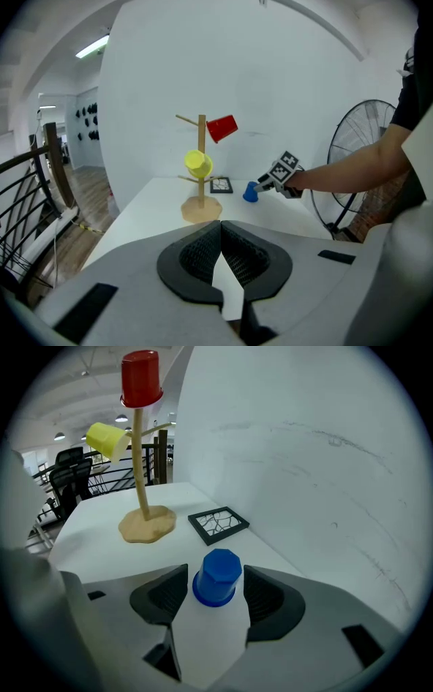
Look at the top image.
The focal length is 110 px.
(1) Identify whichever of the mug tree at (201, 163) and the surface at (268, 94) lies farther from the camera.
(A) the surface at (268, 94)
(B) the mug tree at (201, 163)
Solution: A
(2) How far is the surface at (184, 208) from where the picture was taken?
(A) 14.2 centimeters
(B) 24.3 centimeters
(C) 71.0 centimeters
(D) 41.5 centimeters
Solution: D
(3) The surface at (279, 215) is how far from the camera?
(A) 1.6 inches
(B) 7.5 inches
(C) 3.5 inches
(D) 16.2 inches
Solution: D
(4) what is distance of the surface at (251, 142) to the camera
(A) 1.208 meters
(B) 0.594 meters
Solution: B
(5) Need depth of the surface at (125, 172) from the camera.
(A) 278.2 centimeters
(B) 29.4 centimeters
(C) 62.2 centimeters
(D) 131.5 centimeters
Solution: C
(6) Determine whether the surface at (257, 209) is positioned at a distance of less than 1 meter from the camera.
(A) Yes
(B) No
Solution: A
